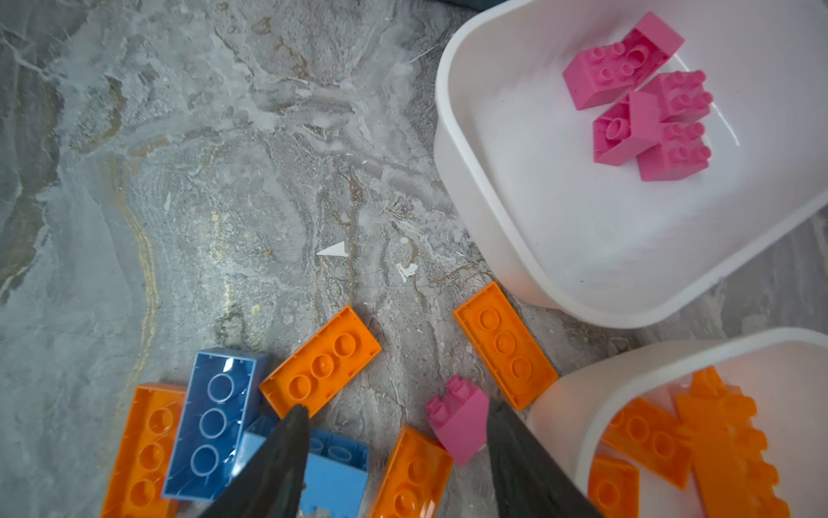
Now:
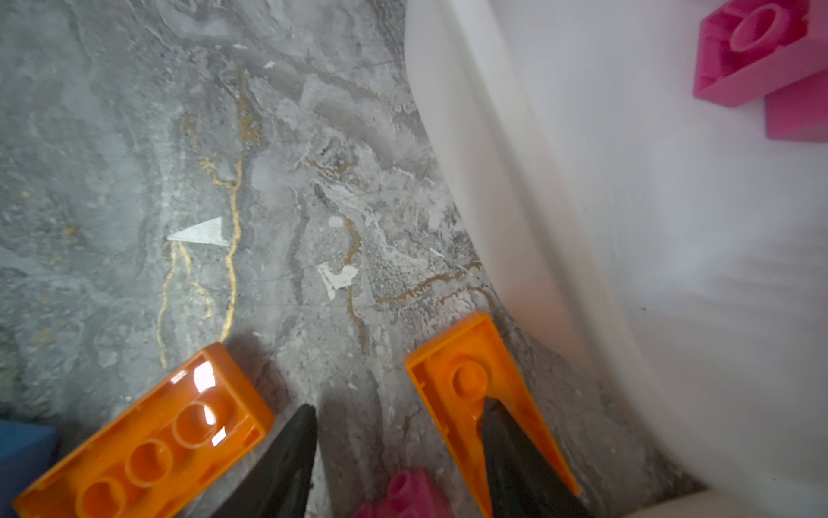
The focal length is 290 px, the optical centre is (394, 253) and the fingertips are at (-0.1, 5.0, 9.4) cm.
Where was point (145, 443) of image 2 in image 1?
[320, 355]
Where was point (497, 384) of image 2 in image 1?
[500, 321]
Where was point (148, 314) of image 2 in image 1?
[308, 294]
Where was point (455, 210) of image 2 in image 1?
[468, 231]
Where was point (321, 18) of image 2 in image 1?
[389, 137]
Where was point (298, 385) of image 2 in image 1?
[389, 331]
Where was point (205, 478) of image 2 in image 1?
[346, 379]
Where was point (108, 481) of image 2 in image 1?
[302, 376]
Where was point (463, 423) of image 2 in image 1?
[484, 344]
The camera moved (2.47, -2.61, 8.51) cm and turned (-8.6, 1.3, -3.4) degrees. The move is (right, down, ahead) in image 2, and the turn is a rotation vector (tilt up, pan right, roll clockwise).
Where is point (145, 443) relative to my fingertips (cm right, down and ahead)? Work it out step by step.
In image 1: (320, 355)
Lens distortion: small
Corrected for the turn = (320, 355) rotated by (8.6, -1.3, 3.4) degrees = (311, 304)
Parallax in x = 311 − 145 = 166 px
Pixels from centre = 311 − 394 = -83 px
Depth = (focal length × move right − pixels from centre × move ahead) ÷ parallax = (290 × 2.47 − (-83) × 8.51) ÷ 166 = (716.3 − (-706.33)) ÷ 166 = 1422.63 ÷ 166 = 8.6 cm
Right of the camera ≈ -7.3 cm
Down from the camera ≈ 5.3 cm
From the fingertips = (right, down, depth) − fingertips = (-7.3, 5.3, 8.6) − (-0.1, 5.0, 9.4) = (-7.2, 0.3, -0.8) cm
Is that point where the fingertips would close? no
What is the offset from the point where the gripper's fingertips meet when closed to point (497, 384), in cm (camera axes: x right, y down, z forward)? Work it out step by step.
In image 1: (500, 321)
Lens distortion: small
Corrected for the turn = (500, 321) rotated by (8.6, -1.3, 3.4) degrees = (487, 282)
Parallax in y = 282 − 384 = -102 px
Pixels from centre = 282 − 253 = 29 px
Depth = (focal length × move down − pixels from centre × move ahead) ÷ parallax = (290 × (-2.61) − 29 × 8.51) ÷ (-102) = (-756.9 − 246.79) ÷ (-102) = -1003.69 ÷ (-102) = 9.8 cm
Right of the camera ≈ 3.5 cm
Down from the camera ≈ 4.2 cm
From the fingertips = (right, down, depth) − fingertips = (3.5, 4.2, 9.8) − (-0.1, 5.0, 9.4) = (3.6, -0.8, 0.4) cm
Is that point where the fingertips would close? maybe
